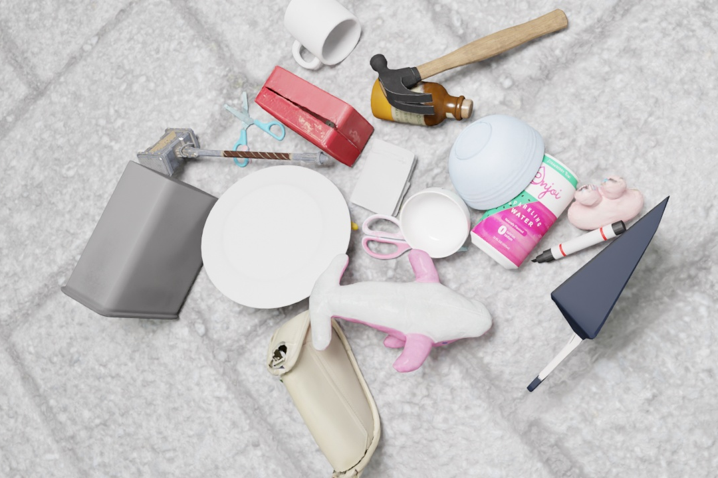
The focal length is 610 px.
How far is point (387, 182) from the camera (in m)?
0.969
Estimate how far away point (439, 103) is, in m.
0.932
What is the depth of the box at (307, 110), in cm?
97.4
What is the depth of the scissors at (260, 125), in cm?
106.2
